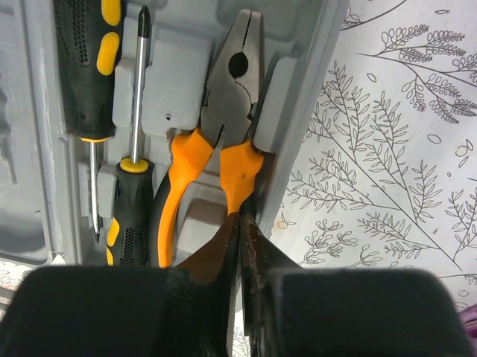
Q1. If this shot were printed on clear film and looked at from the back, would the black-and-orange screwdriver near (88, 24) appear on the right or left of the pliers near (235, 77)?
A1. Right.

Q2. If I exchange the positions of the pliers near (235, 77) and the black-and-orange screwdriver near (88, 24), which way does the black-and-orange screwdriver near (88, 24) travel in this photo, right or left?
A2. Right.

